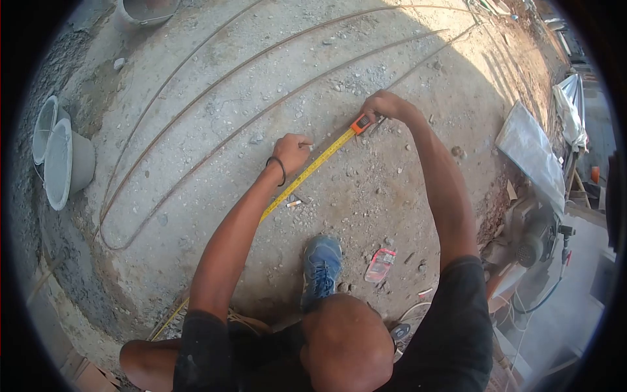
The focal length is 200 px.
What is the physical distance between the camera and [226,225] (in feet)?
0.899

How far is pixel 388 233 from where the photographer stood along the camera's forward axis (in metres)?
0.590

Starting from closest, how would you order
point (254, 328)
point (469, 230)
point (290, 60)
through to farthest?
1. point (469, 230)
2. point (290, 60)
3. point (254, 328)

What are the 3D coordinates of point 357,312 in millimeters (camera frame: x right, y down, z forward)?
(42, 113, 181)

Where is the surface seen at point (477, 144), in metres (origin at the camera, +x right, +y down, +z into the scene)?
(0.629, -0.224, 0.572)

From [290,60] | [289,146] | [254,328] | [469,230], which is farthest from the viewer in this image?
[254,328]

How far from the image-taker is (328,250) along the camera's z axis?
1.613ft

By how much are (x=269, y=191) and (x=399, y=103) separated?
0.298 m

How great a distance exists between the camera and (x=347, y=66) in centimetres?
44.5

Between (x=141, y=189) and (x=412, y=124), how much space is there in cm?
67.6

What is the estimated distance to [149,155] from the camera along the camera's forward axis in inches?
15.10

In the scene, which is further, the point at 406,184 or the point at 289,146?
the point at 406,184

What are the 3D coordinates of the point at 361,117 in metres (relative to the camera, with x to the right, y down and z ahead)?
(0.098, -0.184, 0.407)

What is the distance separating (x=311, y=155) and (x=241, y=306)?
1.671 feet

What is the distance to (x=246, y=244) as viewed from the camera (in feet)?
0.953

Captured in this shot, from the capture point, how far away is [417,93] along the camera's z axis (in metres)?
0.500

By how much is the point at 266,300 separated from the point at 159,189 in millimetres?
443

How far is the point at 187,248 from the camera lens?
18.57 inches

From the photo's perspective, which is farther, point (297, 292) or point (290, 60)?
point (297, 292)

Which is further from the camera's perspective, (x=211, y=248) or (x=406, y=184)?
(x=406, y=184)

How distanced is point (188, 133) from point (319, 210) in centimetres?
39.9

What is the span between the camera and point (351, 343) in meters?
0.148

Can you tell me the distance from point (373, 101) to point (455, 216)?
0.268 meters
